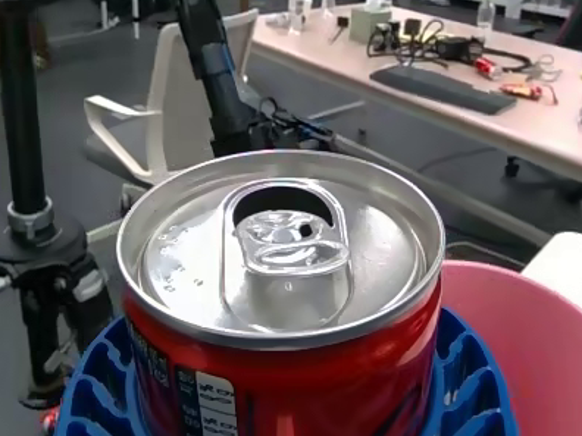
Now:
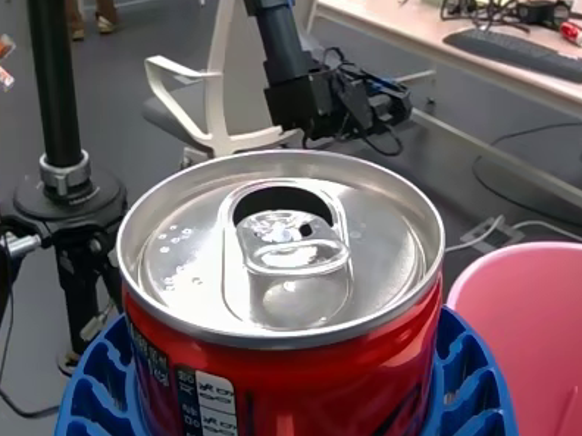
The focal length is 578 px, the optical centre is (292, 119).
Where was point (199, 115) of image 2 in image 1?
[139, 152]
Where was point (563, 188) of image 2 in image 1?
[485, 210]
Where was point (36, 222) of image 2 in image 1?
[5, 265]
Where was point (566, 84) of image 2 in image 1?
[480, 115]
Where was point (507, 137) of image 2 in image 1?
[434, 163]
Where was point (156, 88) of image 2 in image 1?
[96, 128]
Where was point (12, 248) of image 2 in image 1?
out of view
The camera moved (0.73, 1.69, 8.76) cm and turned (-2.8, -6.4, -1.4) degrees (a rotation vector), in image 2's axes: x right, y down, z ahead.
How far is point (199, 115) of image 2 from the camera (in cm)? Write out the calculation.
Match in image 1: (139, 152)
Lens distortion: small
Without the rotation = (139, 152) rotated by (2.8, 6.4, 1.4) degrees = (206, 120)
Disparity in x = 206 − 199 = 7 px, too small to triangulate
Estimated depth ≈ 188.9 cm
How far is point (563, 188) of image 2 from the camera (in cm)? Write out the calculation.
Match in image 1: (485, 210)
Lens distortion: small
Without the rotation = (485, 210) rotated by (2.8, 6.4, 1.4) degrees = (556, 190)
Disparity in x = 556 − 563 = -7 px, too small to triangulate
Estimated depth ≈ 225.8 cm
